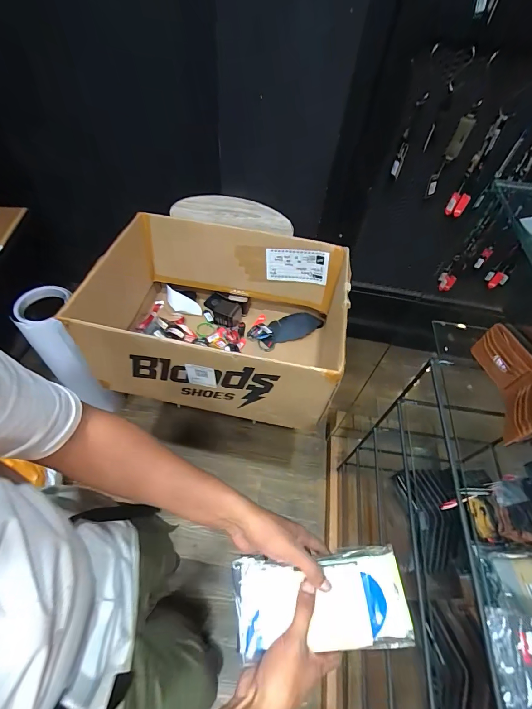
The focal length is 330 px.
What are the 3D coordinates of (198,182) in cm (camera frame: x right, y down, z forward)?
(-25.1, -63.8, 122.2)

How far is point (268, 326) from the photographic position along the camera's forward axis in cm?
118.2

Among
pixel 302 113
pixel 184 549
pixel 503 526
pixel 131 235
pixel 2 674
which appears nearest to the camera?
pixel 2 674

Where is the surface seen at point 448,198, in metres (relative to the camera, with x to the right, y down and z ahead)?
(0.602, -0.512, 1.084)

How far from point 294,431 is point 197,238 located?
90.1 cm

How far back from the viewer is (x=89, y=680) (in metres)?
0.430

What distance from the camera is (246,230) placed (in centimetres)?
107.3

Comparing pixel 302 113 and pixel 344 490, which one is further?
pixel 344 490

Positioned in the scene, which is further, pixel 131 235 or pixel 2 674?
pixel 131 235

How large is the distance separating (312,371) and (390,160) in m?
0.727

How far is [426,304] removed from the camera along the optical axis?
145.1 cm

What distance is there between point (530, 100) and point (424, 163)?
26.3 centimetres

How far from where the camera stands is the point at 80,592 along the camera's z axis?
37.8 centimetres

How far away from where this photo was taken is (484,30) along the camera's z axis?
74.3 cm

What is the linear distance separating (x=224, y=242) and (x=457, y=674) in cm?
117.0

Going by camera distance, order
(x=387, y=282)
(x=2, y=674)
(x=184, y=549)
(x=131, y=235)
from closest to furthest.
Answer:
(x=2, y=674), (x=131, y=235), (x=184, y=549), (x=387, y=282)

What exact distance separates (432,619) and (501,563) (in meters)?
0.168

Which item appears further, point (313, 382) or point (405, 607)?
point (313, 382)

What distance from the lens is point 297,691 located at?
0.342 meters

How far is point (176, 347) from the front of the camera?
79.8cm

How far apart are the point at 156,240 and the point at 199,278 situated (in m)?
0.190

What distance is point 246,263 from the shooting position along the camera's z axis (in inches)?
44.59

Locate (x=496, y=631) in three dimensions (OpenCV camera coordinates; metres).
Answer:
(0.302, 0.363, 0.431)
